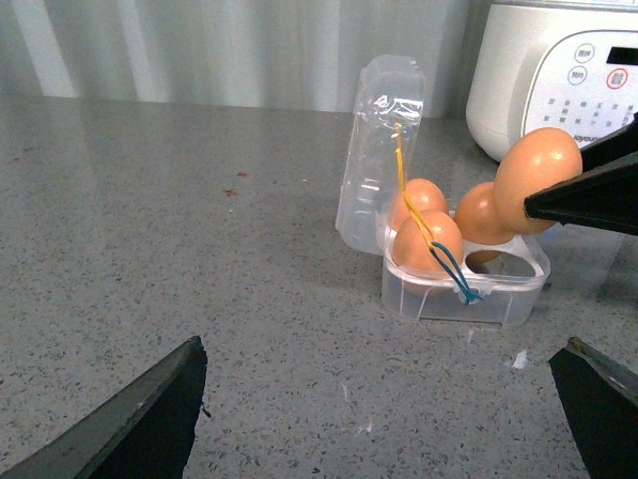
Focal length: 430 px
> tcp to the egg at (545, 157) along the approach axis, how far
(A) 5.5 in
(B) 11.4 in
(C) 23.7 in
A
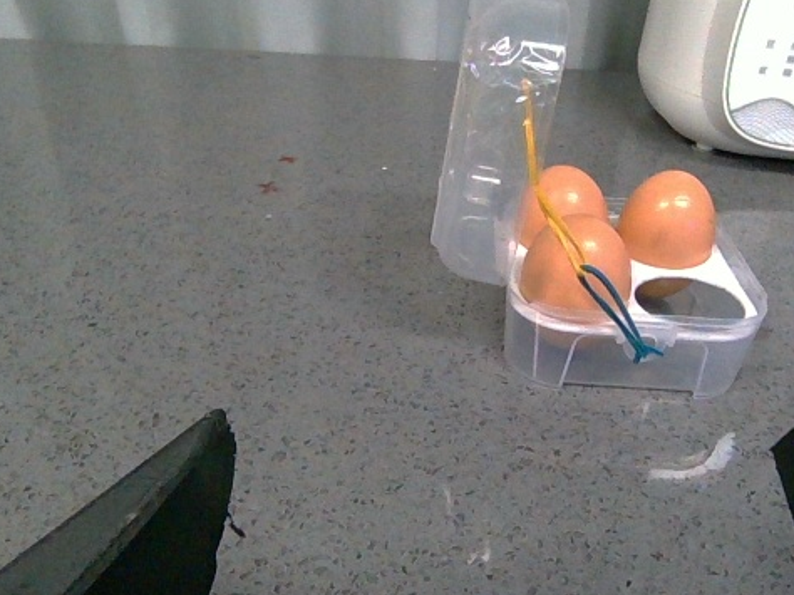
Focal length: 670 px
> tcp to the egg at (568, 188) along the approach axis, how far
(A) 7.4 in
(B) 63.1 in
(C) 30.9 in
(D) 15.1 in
A
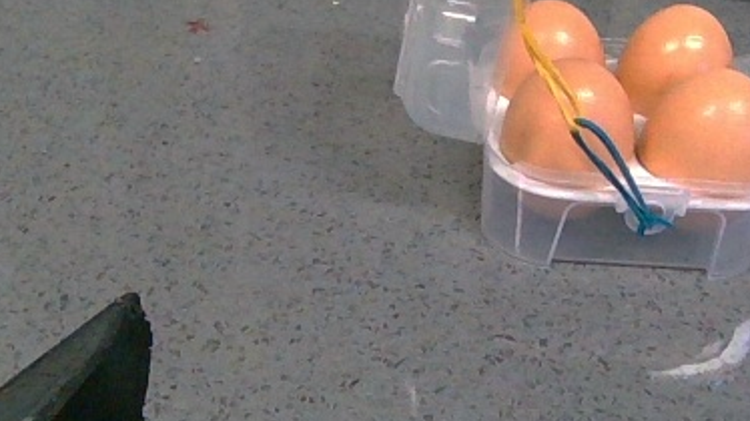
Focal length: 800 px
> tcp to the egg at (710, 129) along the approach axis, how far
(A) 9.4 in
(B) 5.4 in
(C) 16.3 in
B
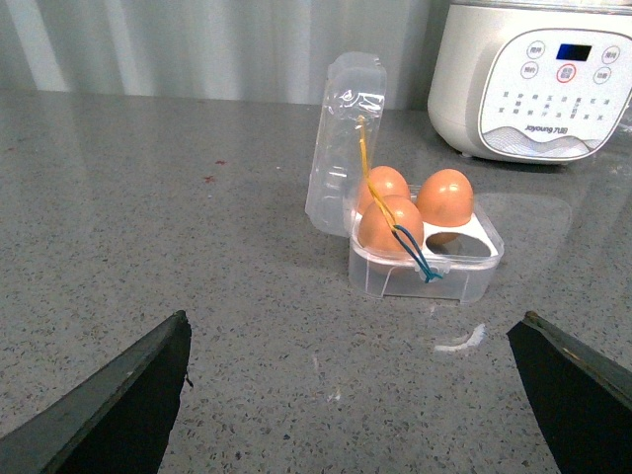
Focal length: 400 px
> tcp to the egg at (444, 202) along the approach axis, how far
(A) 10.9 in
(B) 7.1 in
B
